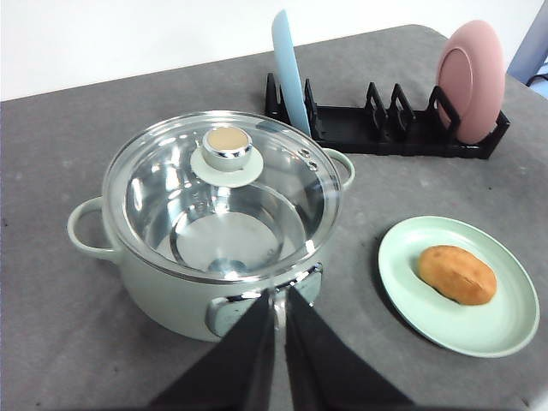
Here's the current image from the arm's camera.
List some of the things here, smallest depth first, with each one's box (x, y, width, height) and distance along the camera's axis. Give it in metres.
1. glass pot lid: [103, 111, 238, 172]; 0.371 m
2. bread roll: [418, 246, 79, 59]; 0.475 m
3. light green plate: [378, 216, 161, 141]; 0.480 m
4. light blue plate: [271, 10, 40, 126]; 0.551 m
5. pink plate: [437, 21, 68, 123]; 0.609 m
6. black dish rack: [265, 73, 245, 86]; 0.720 m

